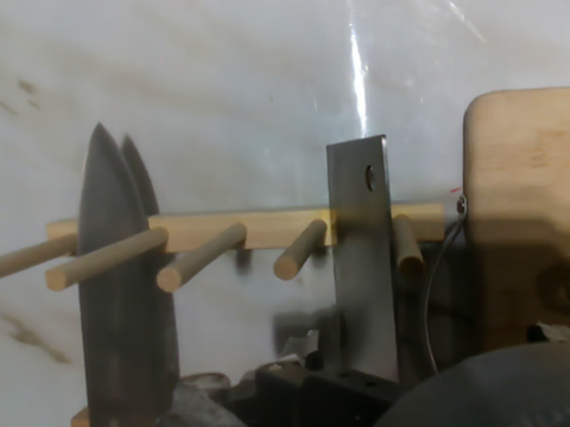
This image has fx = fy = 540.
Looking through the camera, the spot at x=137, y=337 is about 28.3 centimeters away.
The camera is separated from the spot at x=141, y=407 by 28.8 centimeters.
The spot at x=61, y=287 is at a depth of 20.0 centimeters.
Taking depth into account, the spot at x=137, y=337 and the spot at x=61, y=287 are 9.0 centimeters apart.
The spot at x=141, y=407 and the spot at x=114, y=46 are 19.3 centimeters apart.
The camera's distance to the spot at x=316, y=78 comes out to 28.5 centimeters.
